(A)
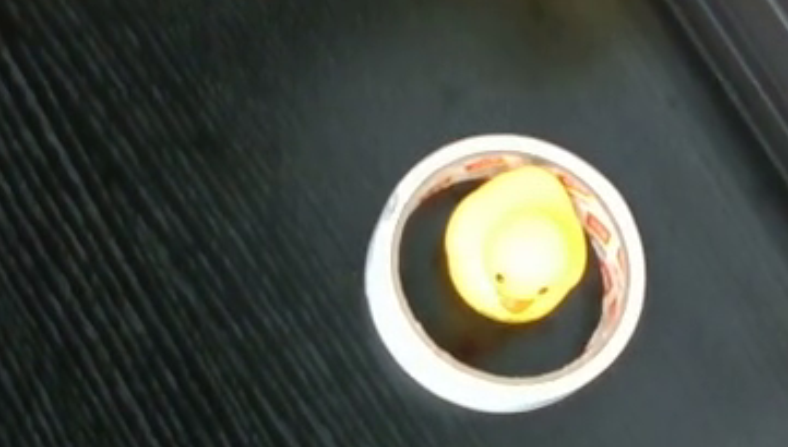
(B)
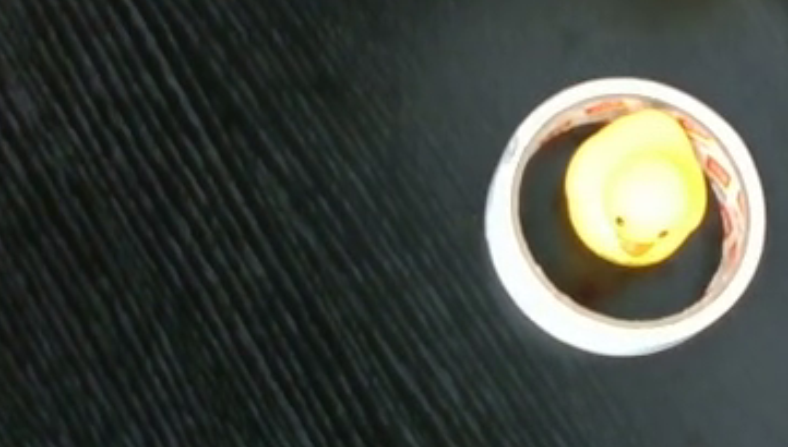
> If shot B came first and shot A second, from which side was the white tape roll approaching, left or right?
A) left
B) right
B)
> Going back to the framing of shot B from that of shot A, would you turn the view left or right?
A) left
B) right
A)
